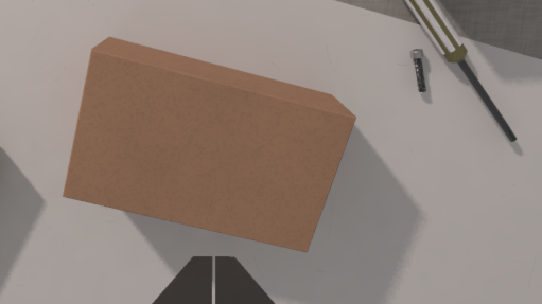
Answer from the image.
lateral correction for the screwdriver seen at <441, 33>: right
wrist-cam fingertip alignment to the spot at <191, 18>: left by 1.4 cm, up by 6.6 cm
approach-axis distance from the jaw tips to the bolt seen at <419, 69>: 16.4 cm
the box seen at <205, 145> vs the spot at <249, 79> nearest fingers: the box seen at <205, 145>
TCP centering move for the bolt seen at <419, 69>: right by 13.1 cm, up by 3.4 cm
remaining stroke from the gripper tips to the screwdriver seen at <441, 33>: 15.6 cm
